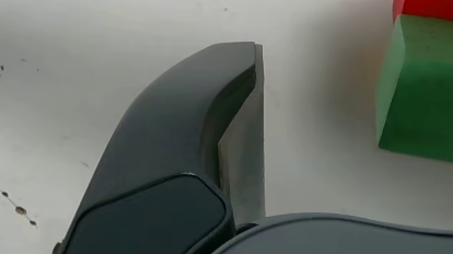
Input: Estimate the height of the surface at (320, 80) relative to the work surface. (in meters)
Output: 0.000
